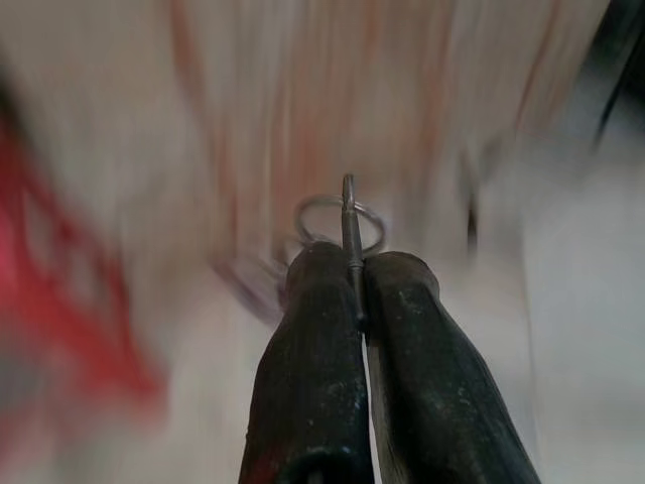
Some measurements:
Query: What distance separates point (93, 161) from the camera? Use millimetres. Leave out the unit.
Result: 405
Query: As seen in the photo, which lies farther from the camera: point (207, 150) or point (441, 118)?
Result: point (441, 118)
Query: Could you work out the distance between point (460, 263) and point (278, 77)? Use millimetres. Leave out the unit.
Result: 617
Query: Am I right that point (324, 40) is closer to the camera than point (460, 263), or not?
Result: Yes.
